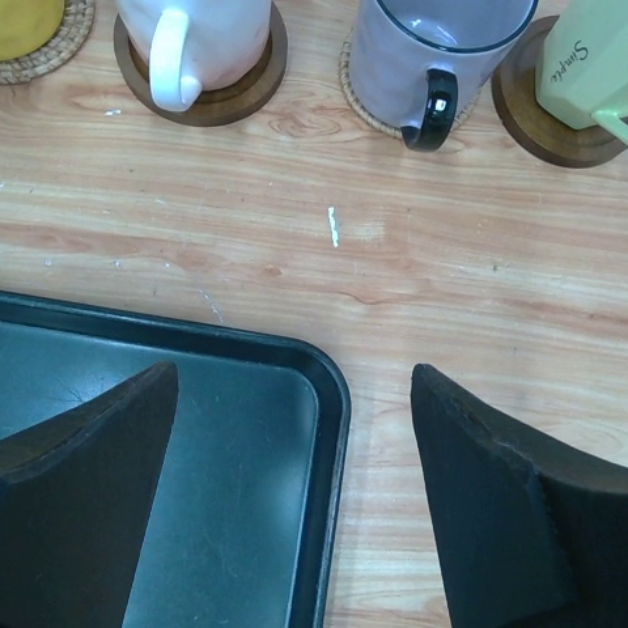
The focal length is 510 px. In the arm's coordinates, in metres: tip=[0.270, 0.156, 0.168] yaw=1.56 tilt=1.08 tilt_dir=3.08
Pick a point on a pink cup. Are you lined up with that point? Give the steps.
Pink cup: pixel (207, 26)
Spot straight below the gripper: (277, 397)
Gap right in the image ≈ -0.041 m
Gap up in the image ≈ 0.180 m
Image right, in the arm's axes = (cos(yaw), sin(yaw)) = (cos(1.56), sin(1.56)) = (0.011, 1.000)
Image up, in the arm's axes = (-sin(yaw), cos(yaw)) = (-1.000, 0.011)
Move = gap right · image right + gap up · image up = -0.041 · (0.011, 1.000) + 0.180 · (-1.000, 0.011) = (-0.180, -0.039) m
Goal = tip + move = (0.270, 0.156) + (-0.180, -0.039) = (0.090, 0.117) m
Length of the move = √((-0.180)² + (-0.039)²) = 0.184 m
Lined up (within 0.02 m)? 0.184 ≥ 0.02, so no
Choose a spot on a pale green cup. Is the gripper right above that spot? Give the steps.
Pale green cup: pixel (606, 67)
Spot straight below the gripper: (277, 397)
Gap right in the image ≈ 0.173 m
Gap up in the image ≈ 0.174 m
Image right, in the arm's axes = (cos(yaw), sin(yaw)) = (cos(1.56), sin(1.56)) = (0.011, 1.000)
Image up, in the arm's axes = (-sin(yaw), cos(yaw)) = (-1.000, 0.011)
Move = gap right · image right + gap up · image up = 0.173 · (0.011, 1.000) + 0.174 · (-1.000, 0.011) = (-0.172, 0.175) m
Goal = tip + move = (0.270, 0.156) + (-0.172, 0.175) = (0.098, 0.331) m
Length of the move = √((-0.172)² + 0.175²) = 0.245 m
Lined up (within 0.02 m)? 0.245 ≥ 0.02, so no
